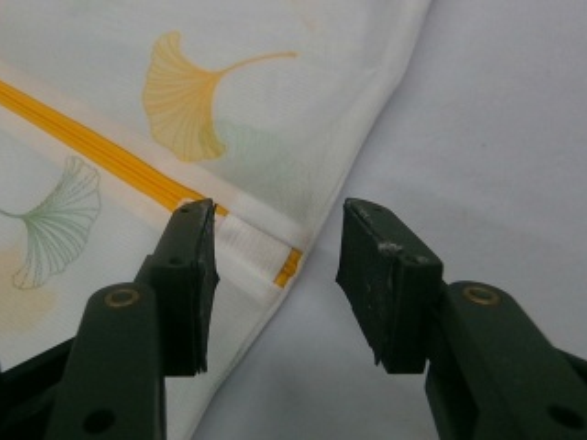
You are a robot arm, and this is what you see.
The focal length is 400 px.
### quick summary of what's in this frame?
Open black gripper jaws over the edge of a thin white fabric item with a yellow zipper and leaf print, lying on a pale cloth surface.

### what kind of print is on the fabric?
yellow and green ginkgo-like leaves

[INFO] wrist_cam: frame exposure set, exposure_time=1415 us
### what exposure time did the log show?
1415 us

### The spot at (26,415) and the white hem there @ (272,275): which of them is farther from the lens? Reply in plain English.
The white hem there @ (272,275), it's more distant.

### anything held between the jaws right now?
no, jaws open, nothing gripped

